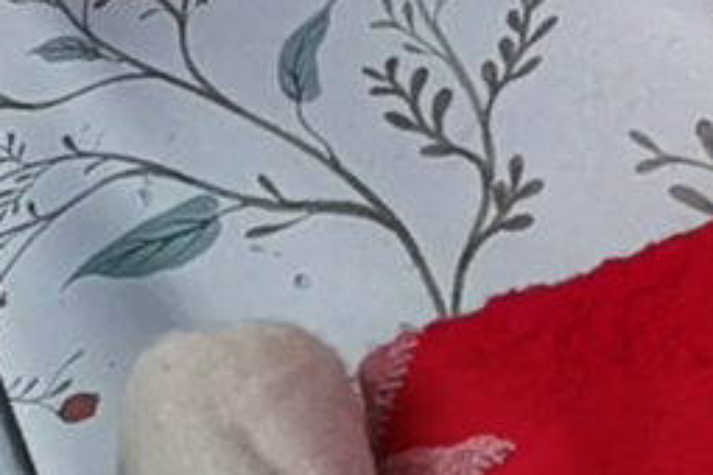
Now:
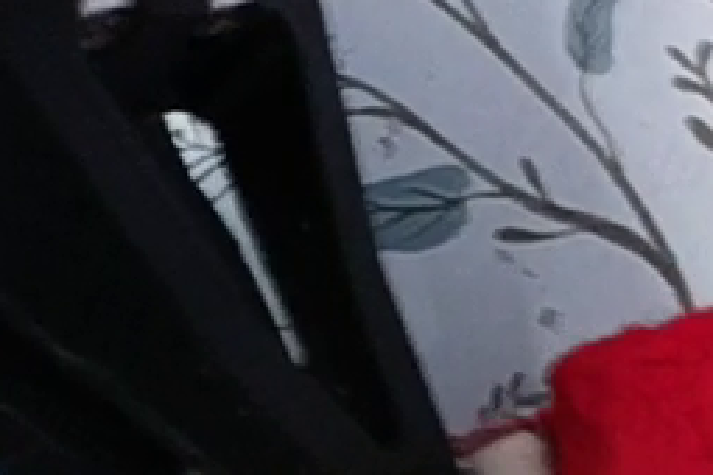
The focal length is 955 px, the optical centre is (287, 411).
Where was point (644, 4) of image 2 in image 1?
[340, 42]
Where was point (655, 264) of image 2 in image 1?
[377, 220]
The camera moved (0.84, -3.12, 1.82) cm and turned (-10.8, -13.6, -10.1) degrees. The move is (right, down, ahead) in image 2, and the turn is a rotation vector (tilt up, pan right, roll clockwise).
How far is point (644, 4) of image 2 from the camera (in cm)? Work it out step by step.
In image 1: (340, 42)
Lens distortion: too large to triangulate
Depth ≈ 12.5 cm
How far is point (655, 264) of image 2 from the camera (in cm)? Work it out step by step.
In image 1: (377, 220)
Lens distortion: too large to triangulate
Depth ≈ 11.0 cm
